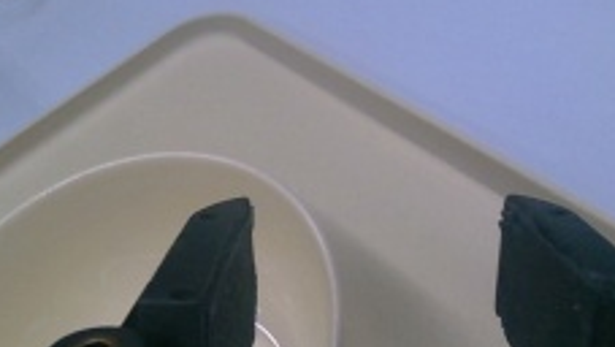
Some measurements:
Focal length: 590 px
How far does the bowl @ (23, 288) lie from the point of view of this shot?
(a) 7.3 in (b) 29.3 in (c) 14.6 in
(a)
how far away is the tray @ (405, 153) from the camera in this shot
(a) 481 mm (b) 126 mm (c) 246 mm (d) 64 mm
(c)
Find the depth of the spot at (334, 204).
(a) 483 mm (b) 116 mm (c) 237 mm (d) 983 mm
(c)
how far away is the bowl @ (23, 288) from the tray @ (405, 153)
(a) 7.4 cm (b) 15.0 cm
(b)
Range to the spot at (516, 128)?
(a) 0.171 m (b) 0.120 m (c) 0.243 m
(c)
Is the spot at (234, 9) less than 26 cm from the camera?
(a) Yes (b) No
(b)
